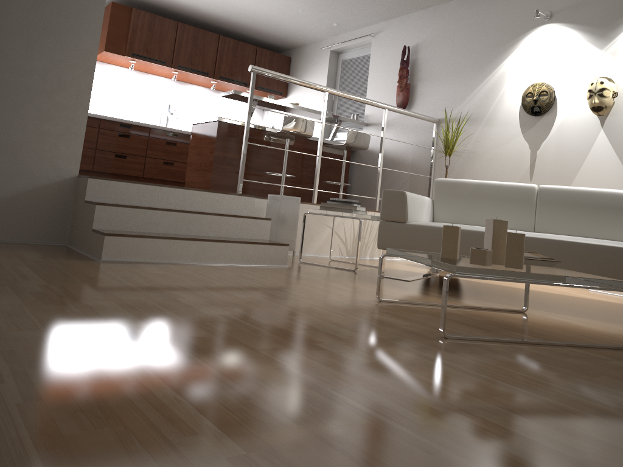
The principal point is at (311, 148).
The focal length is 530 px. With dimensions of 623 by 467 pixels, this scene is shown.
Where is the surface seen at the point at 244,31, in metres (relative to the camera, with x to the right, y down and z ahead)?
(-0.95, -1.66, 7.59)

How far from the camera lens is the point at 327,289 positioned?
270cm

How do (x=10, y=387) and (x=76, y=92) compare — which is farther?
(x=76, y=92)

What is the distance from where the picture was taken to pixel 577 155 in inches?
175

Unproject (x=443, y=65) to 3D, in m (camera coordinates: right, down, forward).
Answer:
(1.42, -0.89, 5.73)

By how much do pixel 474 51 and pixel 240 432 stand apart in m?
5.08

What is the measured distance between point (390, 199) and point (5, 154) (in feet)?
7.86

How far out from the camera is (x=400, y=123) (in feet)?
20.1

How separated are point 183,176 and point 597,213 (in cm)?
505

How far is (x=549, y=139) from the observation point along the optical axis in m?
4.65

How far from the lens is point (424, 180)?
18.7 feet

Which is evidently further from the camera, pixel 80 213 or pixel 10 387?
pixel 80 213

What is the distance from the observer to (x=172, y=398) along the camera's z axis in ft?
3.37

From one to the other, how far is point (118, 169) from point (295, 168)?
223 cm

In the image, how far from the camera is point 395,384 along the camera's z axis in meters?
1.26

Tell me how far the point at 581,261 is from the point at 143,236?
2408 millimetres

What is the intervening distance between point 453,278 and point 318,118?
2.90 m

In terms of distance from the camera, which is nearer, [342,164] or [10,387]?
[10,387]

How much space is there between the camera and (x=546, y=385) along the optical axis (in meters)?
1.39

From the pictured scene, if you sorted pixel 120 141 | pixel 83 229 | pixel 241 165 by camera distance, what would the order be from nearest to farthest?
1. pixel 83 229
2. pixel 241 165
3. pixel 120 141

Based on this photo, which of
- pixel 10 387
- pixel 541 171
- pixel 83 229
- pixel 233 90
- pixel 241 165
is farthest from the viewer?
pixel 233 90

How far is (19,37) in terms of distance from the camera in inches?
129

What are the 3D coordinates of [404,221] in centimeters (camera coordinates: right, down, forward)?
(59, 46, 340)
